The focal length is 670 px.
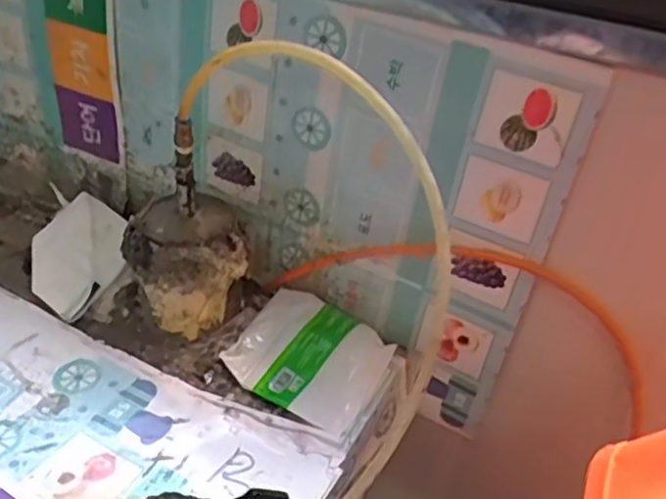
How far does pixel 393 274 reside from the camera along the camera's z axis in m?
0.639

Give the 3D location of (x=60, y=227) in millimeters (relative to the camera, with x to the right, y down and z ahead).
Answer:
(-283, -23, 695)

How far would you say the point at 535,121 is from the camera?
1.774 feet

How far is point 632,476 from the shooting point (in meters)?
0.338

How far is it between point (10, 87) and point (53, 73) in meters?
0.090

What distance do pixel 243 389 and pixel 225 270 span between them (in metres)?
0.108

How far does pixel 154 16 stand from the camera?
0.637 metres

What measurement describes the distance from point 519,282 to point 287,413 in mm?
229

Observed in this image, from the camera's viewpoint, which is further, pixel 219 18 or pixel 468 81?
pixel 219 18

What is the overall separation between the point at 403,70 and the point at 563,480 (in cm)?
44.1

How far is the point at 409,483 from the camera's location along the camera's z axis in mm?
731

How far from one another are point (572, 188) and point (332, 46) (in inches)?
8.89

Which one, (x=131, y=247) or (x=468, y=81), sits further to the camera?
(x=131, y=247)

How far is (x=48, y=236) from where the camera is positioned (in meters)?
0.692

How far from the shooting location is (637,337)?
1.950 ft

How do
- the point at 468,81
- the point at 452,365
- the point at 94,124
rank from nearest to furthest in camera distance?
the point at 468,81, the point at 452,365, the point at 94,124

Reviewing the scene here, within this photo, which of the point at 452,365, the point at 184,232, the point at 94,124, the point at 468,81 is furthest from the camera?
the point at 94,124

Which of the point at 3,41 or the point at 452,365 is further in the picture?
the point at 3,41

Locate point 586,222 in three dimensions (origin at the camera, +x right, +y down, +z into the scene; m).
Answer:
(0.204, -0.022, 0.540)

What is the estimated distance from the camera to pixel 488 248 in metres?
0.574

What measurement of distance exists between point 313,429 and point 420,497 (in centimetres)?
23.5

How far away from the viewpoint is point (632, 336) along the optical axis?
594 mm

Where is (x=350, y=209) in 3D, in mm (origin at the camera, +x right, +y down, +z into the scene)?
(16, -38, 634)
